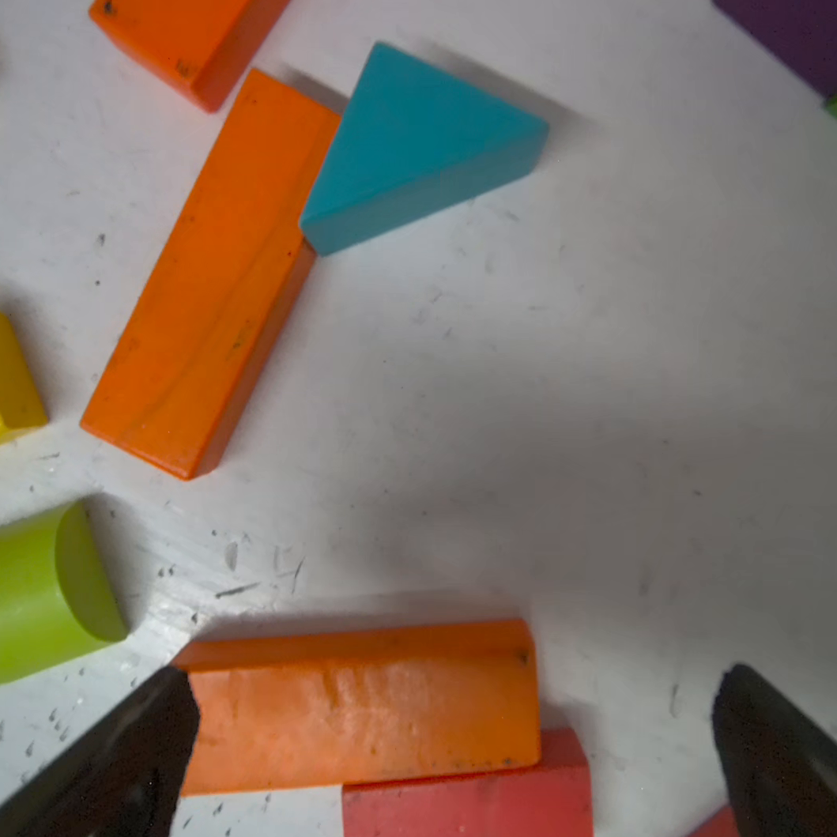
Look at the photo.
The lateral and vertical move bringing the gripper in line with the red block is 0.2 centimeters right and 5.7 centimeters down.
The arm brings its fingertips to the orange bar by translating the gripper 2.5 centimeters left, 3.4 centimeters down and 2.0 centimeters forward.
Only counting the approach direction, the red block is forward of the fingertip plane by 1.0 centimeters.
